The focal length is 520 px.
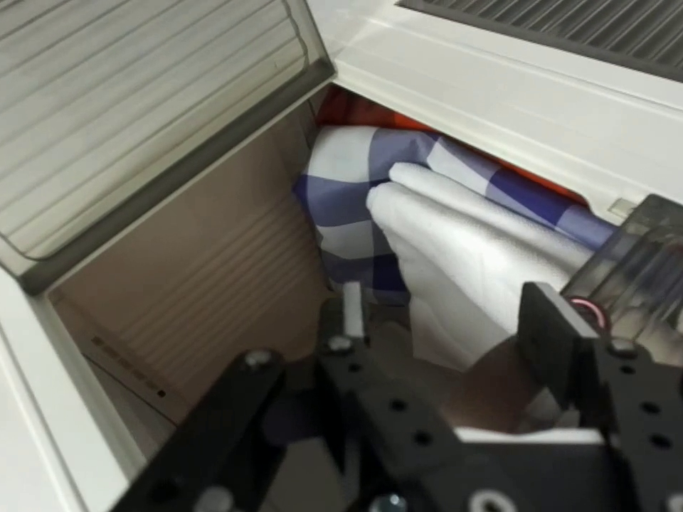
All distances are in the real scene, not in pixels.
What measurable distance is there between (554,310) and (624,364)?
30 mm

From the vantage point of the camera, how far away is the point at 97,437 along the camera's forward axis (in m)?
0.186

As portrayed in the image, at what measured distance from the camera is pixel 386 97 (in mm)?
291

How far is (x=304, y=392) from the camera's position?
115 millimetres

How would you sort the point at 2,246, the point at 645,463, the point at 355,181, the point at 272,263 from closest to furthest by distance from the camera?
1. the point at 645,463
2. the point at 2,246
3. the point at 355,181
4. the point at 272,263

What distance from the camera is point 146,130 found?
27.5 cm

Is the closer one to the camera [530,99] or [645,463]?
[645,463]

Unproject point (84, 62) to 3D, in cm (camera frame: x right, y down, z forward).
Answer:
(-12.1, -9.1, 24.8)

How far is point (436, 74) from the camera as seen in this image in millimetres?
279

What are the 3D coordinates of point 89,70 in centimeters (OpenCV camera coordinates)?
(-12.0, -8.9, 25.1)

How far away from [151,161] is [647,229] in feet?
0.774

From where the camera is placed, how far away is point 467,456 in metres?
0.083

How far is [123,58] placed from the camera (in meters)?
0.258

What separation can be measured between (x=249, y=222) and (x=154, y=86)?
0.454 feet

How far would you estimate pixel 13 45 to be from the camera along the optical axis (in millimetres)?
229

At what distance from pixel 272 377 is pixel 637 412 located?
7.0 cm

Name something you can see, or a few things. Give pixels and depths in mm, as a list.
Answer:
- blue-checked cloth [348,207]: 357 mm
- white folded towel [462,249]: 279 mm

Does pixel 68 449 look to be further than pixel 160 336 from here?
No
